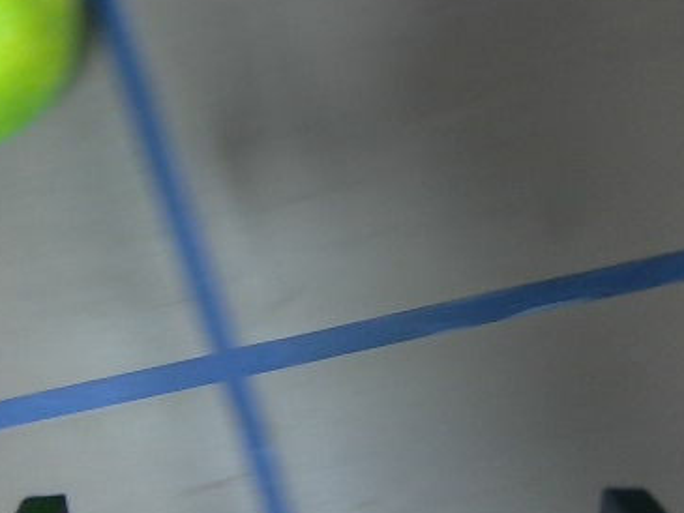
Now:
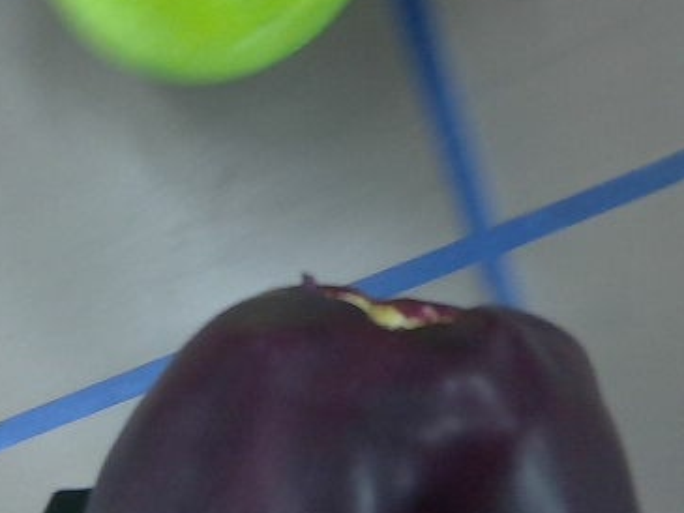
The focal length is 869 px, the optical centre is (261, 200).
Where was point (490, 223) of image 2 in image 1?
[233, 345]
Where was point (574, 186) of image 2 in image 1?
[315, 322]
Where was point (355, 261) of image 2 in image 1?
[103, 359]
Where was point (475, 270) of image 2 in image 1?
[219, 388]
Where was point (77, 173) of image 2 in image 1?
out of view
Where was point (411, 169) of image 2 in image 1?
[160, 280]
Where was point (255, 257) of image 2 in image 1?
[11, 339]
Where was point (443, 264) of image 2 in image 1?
[186, 378]
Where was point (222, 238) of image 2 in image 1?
out of view
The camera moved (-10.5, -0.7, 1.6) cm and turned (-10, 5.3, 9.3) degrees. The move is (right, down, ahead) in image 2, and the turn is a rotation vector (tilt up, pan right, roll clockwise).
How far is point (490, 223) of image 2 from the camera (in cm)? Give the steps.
Match in image 1: (233, 345)
Lens distortion: small
Without the rotation = (233, 345) rotated by (10, -5.3, -9.3) degrees = (165, 202)
Disparity in x = 165 - 490 = -325 px
Pixels from centre = 165 - 261 = -96 px
Depth = (focal length * move right - pixels from centre * move ahead) / disparity = (869 * (-10.5) - (-96) * 1.6) / (-325) = (-9124.5 - (-153.6)) / (-325) = -8970.9 / (-325) = 27.6 cm
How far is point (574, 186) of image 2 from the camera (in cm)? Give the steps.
Match in image 1: (315, 322)
Lens distortion: small
Without the rotation = (315, 322) rotated by (10, -5.3, -9.3) degrees = (241, 166)
Disparity in x = 241 - 574 = -333 px
Pixels from centre = 241 - 261 = -20 px
Depth = (focal length * move right - pixels from centre * move ahead) / disparity = (869 * (-10.5) - (-20) * 1.6) / (-333) = (-9124.5 - (-32)) / (-333) = -9092.5 / (-333) = 27.3 cm
